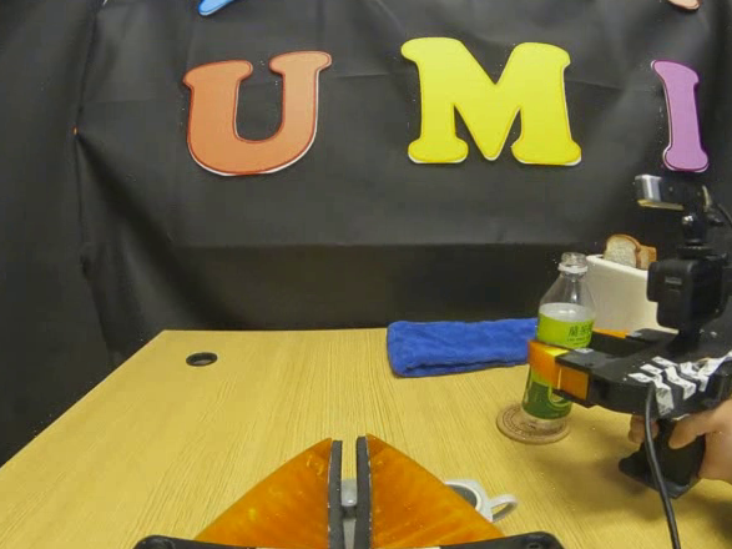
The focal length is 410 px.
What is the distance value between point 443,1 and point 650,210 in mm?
643

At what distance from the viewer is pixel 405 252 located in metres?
0.701

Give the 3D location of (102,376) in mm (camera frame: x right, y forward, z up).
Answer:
(-582, 720, -256)

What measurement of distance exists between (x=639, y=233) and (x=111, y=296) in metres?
1.114

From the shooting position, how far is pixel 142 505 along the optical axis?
252mm

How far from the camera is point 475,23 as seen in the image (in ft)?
2.078

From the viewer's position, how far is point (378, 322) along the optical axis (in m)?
0.729

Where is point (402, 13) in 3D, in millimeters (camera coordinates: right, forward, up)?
(82, 645, 602)

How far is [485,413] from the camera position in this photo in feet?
1.418

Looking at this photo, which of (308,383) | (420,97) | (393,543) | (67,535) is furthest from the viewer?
(420,97)

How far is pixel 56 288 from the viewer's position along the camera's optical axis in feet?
2.053

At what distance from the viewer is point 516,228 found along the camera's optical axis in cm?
68.7

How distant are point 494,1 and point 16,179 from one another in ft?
3.418

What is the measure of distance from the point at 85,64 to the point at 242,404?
0.907 m

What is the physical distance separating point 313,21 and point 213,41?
223 mm

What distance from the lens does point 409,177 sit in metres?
0.691

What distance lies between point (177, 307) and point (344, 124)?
1.739ft

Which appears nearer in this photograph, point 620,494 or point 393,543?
point 393,543

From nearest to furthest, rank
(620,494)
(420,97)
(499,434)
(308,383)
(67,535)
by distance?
(67,535), (620,494), (499,434), (308,383), (420,97)

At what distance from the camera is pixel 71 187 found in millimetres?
654

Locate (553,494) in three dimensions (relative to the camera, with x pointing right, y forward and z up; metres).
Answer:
(0.171, 0.277, -0.221)

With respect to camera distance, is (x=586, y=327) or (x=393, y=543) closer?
(x=393, y=543)

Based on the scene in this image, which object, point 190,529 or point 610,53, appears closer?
point 190,529
